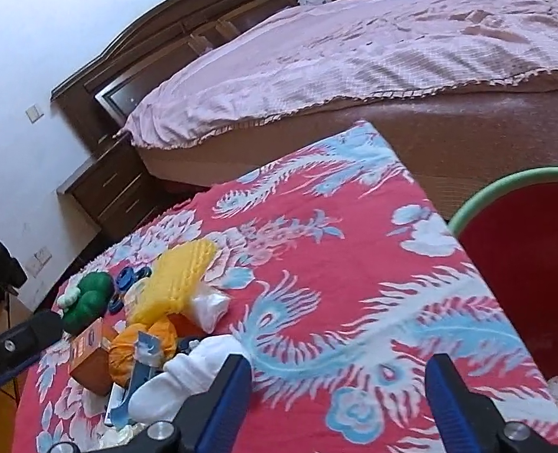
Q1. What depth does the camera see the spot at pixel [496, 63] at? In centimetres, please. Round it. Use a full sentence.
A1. Along the camera's viewing axis, the spot at pixel [496, 63] is 55cm out.

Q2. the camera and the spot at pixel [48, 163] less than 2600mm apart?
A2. Yes.

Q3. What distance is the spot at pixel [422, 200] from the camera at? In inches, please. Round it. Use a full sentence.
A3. The estimated depth of the spot at pixel [422, 200] from the camera is 11in.

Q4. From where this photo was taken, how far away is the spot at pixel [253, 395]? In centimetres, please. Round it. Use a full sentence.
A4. From where the picture was taken, the spot at pixel [253, 395] is about 22cm away.

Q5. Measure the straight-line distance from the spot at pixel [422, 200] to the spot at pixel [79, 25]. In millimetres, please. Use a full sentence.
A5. The distance separating the spot at pixel [422, 200] and the spot at pixel [79, 25] is roughly 2308mm.

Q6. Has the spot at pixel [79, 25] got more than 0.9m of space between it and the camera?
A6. Yes.

